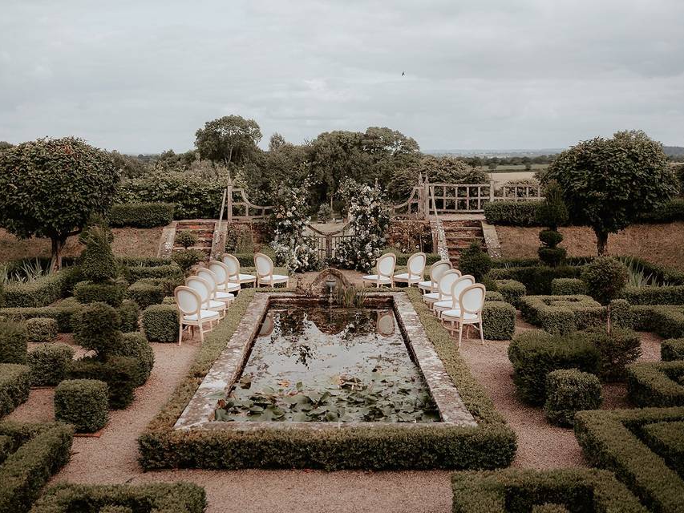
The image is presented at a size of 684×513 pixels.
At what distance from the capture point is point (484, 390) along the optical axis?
305 inches

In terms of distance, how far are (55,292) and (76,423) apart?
6.74m

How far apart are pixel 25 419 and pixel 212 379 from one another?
226cm

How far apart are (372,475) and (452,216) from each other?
1678 centimetres

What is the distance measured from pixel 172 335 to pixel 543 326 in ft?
21.3

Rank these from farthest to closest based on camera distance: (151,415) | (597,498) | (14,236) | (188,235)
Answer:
(14,236), (188,235), (151,415), (597,498)

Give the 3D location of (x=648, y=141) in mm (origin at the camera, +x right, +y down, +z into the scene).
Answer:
(7661, -2879, 16050)

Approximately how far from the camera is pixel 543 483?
17.9ft

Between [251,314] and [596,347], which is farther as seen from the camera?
[251,314]

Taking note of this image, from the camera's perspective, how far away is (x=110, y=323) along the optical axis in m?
7.85

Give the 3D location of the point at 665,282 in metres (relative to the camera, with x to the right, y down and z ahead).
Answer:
(7.22, 0.58, 14.35)

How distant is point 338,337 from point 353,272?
704cm

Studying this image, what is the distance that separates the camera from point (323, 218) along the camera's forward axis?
35.6m

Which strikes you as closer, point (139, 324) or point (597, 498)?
point (597, 498)

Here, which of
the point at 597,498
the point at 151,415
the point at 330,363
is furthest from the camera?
the point at 330,363

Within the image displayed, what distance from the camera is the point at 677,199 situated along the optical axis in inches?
783

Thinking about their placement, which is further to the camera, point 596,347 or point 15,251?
point 15,251

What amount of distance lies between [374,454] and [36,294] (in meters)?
8.81

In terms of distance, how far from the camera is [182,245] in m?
17.5

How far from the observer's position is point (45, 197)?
593 inches

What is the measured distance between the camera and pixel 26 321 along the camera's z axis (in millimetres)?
10669

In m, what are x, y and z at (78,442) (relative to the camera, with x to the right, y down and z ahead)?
(-2.95, 2.07, 7.05)

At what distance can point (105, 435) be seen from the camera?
7.22m
